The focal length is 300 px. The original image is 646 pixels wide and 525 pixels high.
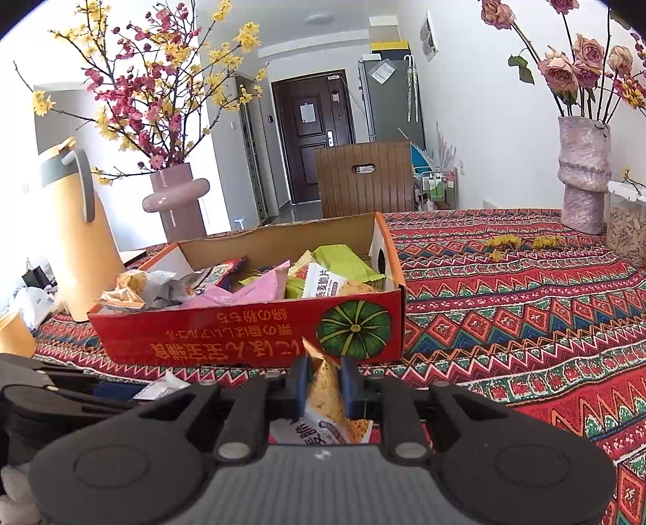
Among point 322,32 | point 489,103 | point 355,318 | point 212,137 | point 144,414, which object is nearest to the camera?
point 144,414

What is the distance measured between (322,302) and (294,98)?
484.4 centimetres

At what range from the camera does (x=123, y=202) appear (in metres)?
2.758

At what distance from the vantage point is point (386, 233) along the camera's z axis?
12.40 inches

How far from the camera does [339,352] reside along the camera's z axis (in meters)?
0.239

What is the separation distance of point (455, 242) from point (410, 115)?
8.985 ft

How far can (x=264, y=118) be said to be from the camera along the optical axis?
3.644 m

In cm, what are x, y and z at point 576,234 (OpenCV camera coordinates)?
(50.2, -11.4, 43.0)

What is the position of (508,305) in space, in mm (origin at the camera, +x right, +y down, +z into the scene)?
(201, 15, 282)

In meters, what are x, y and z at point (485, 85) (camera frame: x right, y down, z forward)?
(0.756, -0.962, 1.005)

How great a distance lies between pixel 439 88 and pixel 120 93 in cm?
219.4

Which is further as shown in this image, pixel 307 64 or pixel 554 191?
pixel 307 64

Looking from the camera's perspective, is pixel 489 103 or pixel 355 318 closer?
pixel 355 318

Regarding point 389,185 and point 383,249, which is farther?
point 389,185

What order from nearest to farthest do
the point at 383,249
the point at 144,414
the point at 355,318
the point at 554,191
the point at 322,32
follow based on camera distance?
the point at 144,414 → the point at 355,318 → the point at 383,249 → the point at 554,191 → the point at 322,32

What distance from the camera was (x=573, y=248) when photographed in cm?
37.7

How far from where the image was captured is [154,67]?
1.197 ft

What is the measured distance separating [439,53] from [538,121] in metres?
1.286

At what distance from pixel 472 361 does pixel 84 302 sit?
556 millimetres

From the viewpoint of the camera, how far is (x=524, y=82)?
0.687m

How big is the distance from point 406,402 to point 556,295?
318mm

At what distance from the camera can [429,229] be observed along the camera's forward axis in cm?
53.2

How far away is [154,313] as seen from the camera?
236 millimetres
